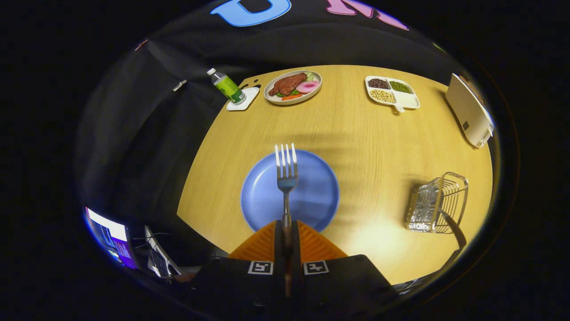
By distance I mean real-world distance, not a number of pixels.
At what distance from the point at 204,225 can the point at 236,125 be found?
396 millimetres

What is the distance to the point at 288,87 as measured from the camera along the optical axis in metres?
0.417

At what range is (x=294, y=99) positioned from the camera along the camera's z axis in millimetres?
383

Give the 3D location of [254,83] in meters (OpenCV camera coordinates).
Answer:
(-0.163, -0.459, 0.582)

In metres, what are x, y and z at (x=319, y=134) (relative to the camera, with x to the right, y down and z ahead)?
(0.073, -0.087, 0.339)

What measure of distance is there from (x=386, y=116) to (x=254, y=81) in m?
0.613

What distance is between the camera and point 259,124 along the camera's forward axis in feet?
1.407

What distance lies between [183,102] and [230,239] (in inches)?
36.59

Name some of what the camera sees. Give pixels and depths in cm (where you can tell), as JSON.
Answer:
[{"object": "wire cutlery holder", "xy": [438, 203]}, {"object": "blue plate", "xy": [311, 196], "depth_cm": 27.7}, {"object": "silver fork", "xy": [286, 171]}, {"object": "screen", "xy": [111, 239]}, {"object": "bottle", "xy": [227, 85], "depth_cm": 42.2}, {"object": "white appliance", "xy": [470, 111]}]

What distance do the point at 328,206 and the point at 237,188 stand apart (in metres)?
0.232

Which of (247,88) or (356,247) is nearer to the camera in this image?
(356,247)

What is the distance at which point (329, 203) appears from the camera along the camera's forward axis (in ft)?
0.831

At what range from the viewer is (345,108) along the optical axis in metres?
0.344

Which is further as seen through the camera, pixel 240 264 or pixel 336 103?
pixel 336 103

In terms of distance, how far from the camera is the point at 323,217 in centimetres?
24.7

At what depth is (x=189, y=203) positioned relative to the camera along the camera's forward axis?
41.1 centimetres

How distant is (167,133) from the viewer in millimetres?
620

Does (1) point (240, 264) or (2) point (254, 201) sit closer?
(1) point (240, 264)
